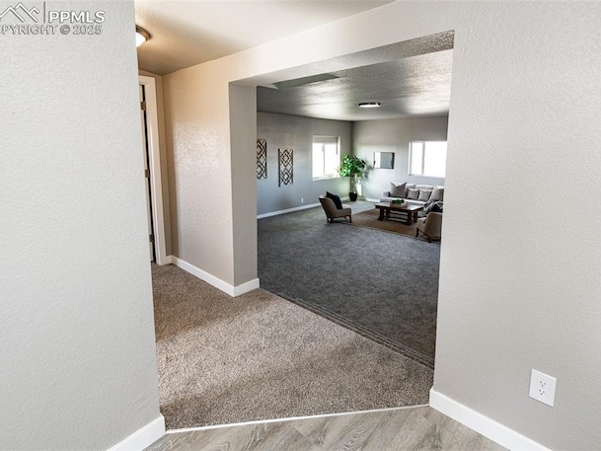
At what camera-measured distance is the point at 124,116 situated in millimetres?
1677

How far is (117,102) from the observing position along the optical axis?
165cm

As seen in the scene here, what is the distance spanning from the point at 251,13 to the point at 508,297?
2175 mm

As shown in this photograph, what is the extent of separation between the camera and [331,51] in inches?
99.1

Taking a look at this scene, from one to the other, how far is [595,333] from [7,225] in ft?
7.91

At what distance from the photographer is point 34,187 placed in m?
1.45

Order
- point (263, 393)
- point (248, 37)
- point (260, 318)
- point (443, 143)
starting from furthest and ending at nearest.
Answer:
1. point (443, 143)
2. point (260, 318)
3. point (248, 37)
4. point (263, 393)

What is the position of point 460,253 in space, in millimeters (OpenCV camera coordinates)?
(847, 146, 2012)

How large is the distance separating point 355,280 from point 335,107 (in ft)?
13.5

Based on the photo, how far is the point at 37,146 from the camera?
1434 millimetres

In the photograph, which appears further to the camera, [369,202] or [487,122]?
[369,202]

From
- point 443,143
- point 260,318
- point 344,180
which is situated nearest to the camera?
point 260,318

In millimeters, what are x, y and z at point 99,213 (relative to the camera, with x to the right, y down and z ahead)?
(-880, -52, 1643)

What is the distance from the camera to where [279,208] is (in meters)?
9.31

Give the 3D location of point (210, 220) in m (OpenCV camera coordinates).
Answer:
(-0.97, -0.05, 4.09)

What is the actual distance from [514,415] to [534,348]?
40 centimetres

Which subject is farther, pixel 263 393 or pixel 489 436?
pixel 263 393

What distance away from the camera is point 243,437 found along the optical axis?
2.02 m

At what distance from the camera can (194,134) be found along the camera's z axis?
4064mm

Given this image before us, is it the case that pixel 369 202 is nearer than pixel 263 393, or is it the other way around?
pixel 263 393

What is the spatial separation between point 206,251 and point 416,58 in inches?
115

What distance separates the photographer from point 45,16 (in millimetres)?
1395

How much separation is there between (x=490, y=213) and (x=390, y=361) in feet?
4.59
